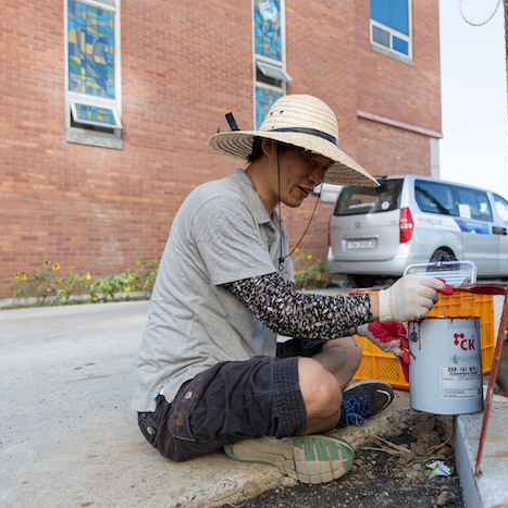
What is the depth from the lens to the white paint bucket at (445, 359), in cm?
190.3
